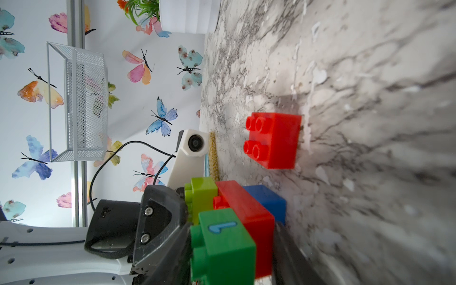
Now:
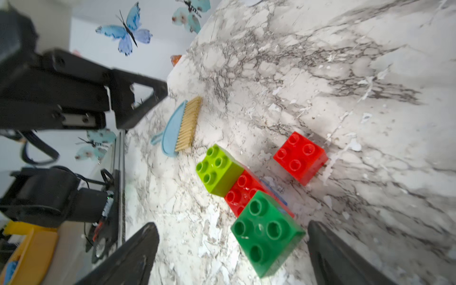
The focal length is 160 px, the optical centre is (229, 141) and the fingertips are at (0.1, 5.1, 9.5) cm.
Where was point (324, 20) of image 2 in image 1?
out of view
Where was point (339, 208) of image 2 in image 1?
[337, 178]
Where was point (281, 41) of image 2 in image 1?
[235, 35]
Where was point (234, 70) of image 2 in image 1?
[221, 90]
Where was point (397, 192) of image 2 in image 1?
[402, 100]
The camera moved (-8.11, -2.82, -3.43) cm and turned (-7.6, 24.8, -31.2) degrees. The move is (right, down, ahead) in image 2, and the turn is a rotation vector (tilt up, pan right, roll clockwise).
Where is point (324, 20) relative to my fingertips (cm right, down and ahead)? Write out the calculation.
Same point in image 1: out of view, so can't triangulate
Depth by eye ≈ 20.8 cm
Right of the camera ≈ 12.4 cm
Down from the camera ≈ -14.7 cm
From the fingertips = (right, down, depth) − fingertips = (12.4, -14.7, 20.8) − (0.1, 5.1, 9.5) = (12.3, -19.8, 11.3) cm
Between the fingers? no
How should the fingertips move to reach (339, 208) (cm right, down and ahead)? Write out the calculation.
Same point in image 1: (337, 178)
Lens distortion: small
Corrected for the turn = (337, 178) rotated by (7.6, -24.8, 31.2) degrees = (233, 179)
Parallax in x = 233 − 339 = -106 px
Pixels from centre = 233 − 229 = 4 px
Depth = (focal length × move right − pixels from centre × move ahead) ÷ parallax = (160 × (-8.11) − 4 × (-3.43)) ÷ (-106) = (-1297.6 − (-13.72)) ÷ (-106) = -1283.88 ÷ (-106) = 12.1 cm
Right of the camera ≈ 8.3 cm
Down from the camera ≈ 4.8 cm
From the fingertips = (right, down, depth) − fingertips = (8.3, 4.8, 12.1) − (0.1, 5.1, 9.5) = (8.2, -0.3, 2.6) cm
Between the fingers? no
